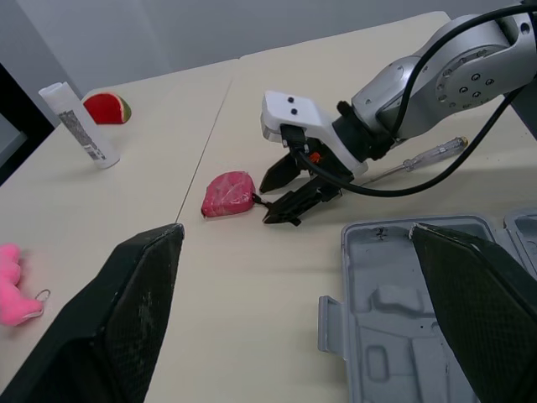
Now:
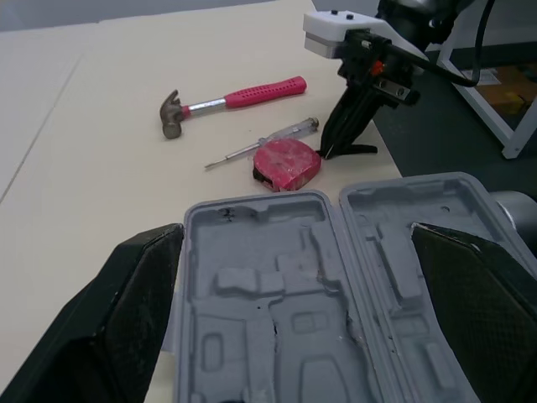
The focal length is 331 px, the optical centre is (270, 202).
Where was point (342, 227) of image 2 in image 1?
[511, 254]
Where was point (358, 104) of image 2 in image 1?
moved
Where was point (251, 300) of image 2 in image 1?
[412, 319]
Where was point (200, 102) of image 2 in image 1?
hidden
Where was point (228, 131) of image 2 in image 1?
hidden
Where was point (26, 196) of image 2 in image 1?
[198, 209]
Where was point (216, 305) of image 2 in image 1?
[378, 319]
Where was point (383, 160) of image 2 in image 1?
out of view
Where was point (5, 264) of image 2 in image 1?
[189, 264]
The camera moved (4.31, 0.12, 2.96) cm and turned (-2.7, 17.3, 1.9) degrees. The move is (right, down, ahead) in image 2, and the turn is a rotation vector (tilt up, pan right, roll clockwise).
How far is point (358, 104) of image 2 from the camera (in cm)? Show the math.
Same point in image 1: it moved, so can't triangulate
Depth: about 29.1 cm
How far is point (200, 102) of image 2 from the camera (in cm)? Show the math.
Same point in image 1: hidden, so can't triangulate
Depth: about 41.4 cm
